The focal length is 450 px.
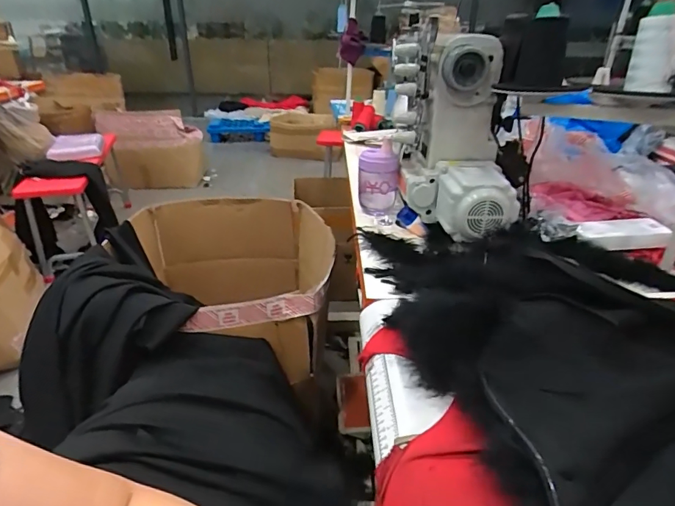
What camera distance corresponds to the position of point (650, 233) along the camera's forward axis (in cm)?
77.2

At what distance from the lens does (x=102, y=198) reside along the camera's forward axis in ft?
6.935

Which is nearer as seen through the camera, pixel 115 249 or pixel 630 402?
pixel 630 402

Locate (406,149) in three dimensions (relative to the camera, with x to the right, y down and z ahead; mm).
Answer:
(130, -195, 840)

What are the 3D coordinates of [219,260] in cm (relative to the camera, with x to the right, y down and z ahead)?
(-42.1, 2.5, 159.2)

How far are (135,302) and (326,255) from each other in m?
0.698

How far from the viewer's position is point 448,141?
2.708 ft

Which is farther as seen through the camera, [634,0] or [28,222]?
[28,222]

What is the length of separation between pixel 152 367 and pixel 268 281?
0.806 metres

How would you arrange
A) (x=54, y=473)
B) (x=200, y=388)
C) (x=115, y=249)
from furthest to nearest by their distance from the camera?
(x=115, y=249) → (x=200, y=388) → (x=54, y=473)

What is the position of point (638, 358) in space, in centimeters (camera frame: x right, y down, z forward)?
(31.3, 11.0, 46.4)

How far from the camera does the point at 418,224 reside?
817 millimetres

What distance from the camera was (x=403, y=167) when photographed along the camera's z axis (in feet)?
2.879

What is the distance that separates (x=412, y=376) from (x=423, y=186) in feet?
1.339

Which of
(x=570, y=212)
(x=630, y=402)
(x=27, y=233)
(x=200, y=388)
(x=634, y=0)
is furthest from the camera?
(x=27, y=233)

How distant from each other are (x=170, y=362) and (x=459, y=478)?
635mm

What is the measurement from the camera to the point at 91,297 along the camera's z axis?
36.50 inches

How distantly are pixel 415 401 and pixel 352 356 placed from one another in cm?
126.7

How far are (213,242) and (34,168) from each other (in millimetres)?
1128

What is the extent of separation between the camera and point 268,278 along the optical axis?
1.623m

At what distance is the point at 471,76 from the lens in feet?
2.429

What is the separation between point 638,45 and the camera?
58.0 cm

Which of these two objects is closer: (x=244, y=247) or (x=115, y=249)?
(x=115, y=249)
